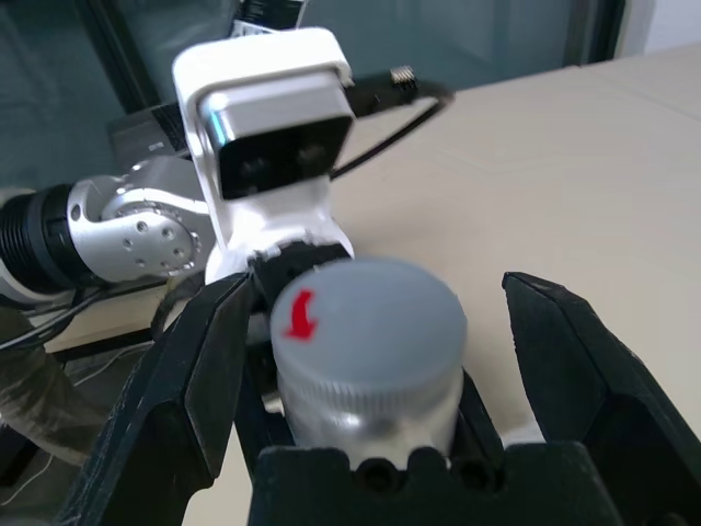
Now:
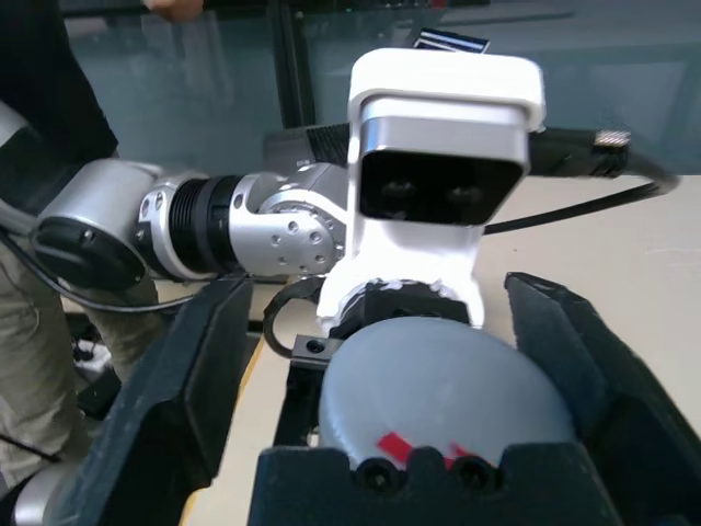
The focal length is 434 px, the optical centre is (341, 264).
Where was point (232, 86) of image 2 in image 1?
[52, 81]
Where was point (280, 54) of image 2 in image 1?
[97, 35]
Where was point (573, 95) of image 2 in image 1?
[406, 30]
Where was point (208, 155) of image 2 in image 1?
[49, 164]
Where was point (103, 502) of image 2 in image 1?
on the gripper
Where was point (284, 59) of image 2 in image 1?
[103, 41]
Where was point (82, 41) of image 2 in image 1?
out of view
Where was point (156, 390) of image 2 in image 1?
on the gripper
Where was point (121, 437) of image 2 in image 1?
on the gripper
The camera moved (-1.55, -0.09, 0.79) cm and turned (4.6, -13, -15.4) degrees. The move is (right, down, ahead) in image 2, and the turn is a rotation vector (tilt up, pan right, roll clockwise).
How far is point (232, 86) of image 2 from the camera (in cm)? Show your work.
In image 1: (52, 81)
Lens distortion: small
Corrected for the turn = (52, 81) rotated by (-4.6, 13, 15.4) degrees = (228, 88)
Shift in x = 228 - 232 = -4 px, too small to triangulate
Depth by eye ≈ 102.9 cm
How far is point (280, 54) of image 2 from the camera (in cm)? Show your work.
In image 1: (97, 35)
Lens distortion: small
Corrected for the turn = (97, 35) rotated by (-4.6, 13, 15.4) degrees = (274, 56)
Shift in x = 274 - 280 = -6 px, too small to triangulate
Depth by eye ≈ 91.0 cm
